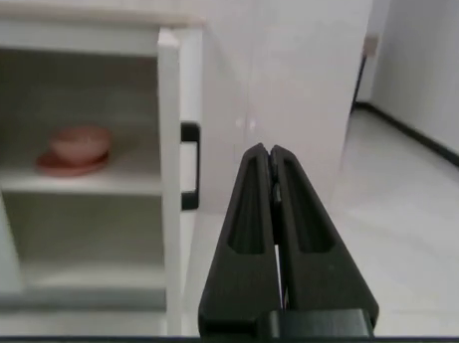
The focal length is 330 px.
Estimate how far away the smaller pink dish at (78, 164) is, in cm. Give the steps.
Actual size: about 16.0 cm
Opposite edges: (36, 163), (104, 165)
Size in the image = sqrt((104 - 36)^2 + (165 - 163)^2) = 68 px
Depth = focal length * actual size / size in the image = 330 * 16.0 / 68 = 77.6 cm
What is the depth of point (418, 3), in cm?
210.8
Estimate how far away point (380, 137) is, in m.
2.106
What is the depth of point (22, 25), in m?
0.579
